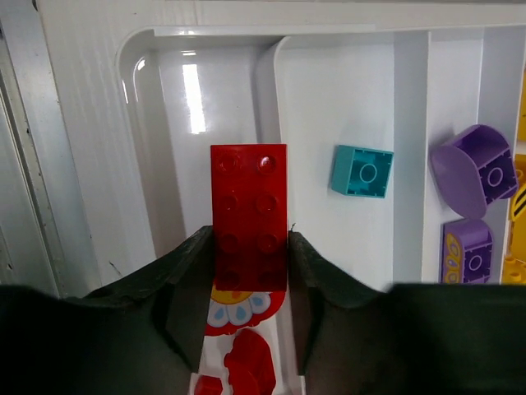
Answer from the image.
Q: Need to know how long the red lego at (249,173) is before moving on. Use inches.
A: around 2.5 inches
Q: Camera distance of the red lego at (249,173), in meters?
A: The depth is 0.137 meters.
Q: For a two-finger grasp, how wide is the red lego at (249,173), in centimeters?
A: roughly 3.2 centimeters
